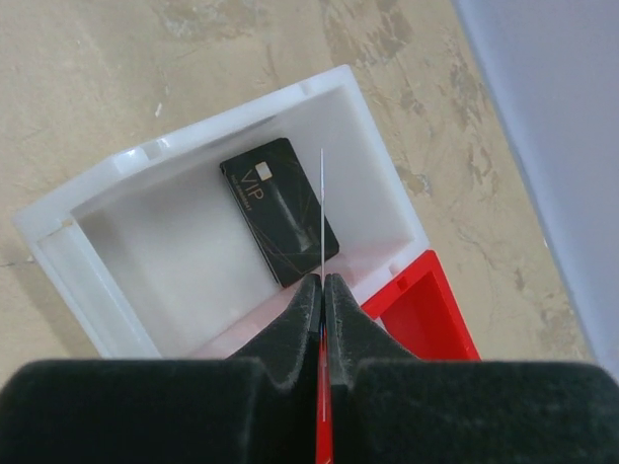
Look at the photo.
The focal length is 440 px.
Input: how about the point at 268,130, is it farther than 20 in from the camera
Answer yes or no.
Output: no
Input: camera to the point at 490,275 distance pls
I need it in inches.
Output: ~16.5 in
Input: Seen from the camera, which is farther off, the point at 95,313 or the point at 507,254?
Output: the point at 507,254
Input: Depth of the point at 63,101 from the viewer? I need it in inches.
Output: ~9.6 in
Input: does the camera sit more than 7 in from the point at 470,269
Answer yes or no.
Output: yes
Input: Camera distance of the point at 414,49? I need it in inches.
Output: ~15.6 in
